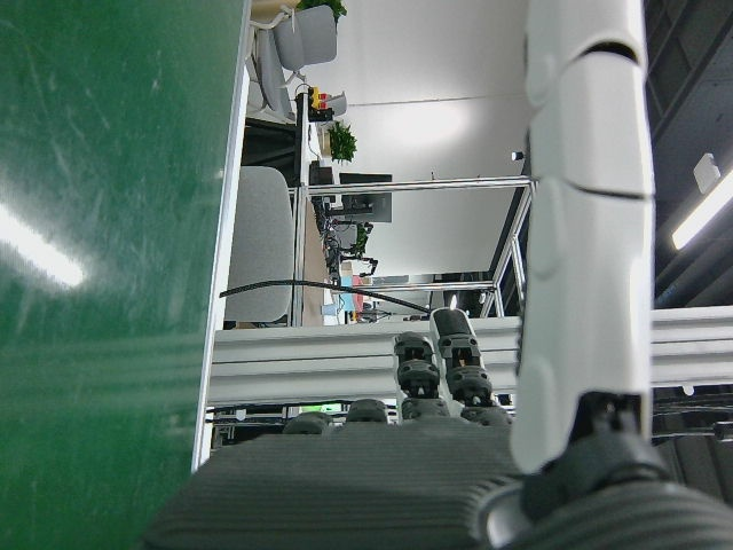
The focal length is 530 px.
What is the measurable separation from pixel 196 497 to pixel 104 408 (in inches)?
5.50

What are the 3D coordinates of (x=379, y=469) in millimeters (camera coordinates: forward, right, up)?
(84, 2, -30)

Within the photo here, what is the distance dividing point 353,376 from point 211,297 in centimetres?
14.9

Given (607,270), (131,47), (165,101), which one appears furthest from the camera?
(165,101)

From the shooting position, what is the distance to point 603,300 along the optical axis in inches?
2.57

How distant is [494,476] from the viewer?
8.1 centimetres

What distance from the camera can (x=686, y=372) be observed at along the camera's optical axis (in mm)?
428

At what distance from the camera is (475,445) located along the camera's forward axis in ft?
0.292

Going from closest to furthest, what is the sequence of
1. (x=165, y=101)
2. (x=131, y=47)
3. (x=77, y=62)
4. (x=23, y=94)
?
(x=23, y=94) → (x=77, y=62) → (x=131, y=47) → (x=165, y=101)

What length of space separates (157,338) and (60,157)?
103mm

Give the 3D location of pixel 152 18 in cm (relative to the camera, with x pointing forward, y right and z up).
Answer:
(25.0, -10.2, 12.3)

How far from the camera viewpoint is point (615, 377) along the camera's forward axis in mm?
64

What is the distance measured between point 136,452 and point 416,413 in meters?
0.123

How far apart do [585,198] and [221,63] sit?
362mm

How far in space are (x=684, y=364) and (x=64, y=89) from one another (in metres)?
0.458

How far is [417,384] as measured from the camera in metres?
0.204

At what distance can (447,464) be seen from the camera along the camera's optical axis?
0.084 m

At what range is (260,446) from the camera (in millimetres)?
92

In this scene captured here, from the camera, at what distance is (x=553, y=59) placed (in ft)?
0.245

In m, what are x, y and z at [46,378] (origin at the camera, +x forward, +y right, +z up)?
(0.162, -0.099, -0.031)

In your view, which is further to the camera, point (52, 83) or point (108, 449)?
point (108, 449)

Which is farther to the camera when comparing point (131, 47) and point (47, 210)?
point (131, 47)

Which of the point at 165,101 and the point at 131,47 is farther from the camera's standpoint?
the point at 165,101
